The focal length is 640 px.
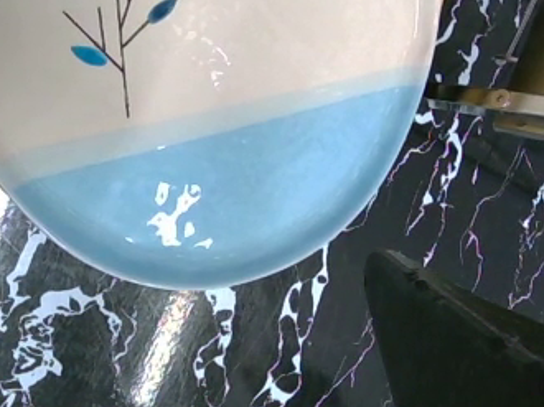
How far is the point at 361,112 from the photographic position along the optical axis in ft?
0.909

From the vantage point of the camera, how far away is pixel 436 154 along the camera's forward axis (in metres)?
0.383

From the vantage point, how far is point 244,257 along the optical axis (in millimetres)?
259

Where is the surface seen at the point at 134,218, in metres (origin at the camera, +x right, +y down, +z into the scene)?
(-0.050, 0.005, 0.228)

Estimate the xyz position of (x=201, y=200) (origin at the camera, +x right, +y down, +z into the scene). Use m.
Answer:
(-0.027, -0.001, 0.243)

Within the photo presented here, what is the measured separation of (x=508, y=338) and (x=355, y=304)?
287 millimetres

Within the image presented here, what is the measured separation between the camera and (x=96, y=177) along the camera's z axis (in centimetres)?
21.5

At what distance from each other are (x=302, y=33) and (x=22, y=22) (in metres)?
0.108

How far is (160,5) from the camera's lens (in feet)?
0.703

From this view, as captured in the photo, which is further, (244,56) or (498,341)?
(244,56)

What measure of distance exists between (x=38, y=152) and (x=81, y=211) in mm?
26

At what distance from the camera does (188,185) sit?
0.782 feet

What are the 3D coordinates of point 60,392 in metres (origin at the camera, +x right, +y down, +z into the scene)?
(-0.098, 0.087, 0.289)

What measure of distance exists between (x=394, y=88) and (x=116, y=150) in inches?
5.05

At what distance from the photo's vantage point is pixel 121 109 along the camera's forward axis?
21.5cm

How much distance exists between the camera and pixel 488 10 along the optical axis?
376 mm

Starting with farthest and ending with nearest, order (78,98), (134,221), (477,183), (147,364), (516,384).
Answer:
(477,183), (147,364), (134,221), (78,98), (516,384)

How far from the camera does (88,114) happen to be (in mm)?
208

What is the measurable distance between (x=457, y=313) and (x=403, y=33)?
0.194 metres

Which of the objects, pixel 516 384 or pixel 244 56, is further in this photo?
pixel 244 56

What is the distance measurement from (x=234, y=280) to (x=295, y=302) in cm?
10.6

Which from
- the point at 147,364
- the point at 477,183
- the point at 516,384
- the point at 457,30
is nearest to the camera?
the point at 516,384

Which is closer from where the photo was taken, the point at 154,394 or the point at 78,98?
the point at 78,98
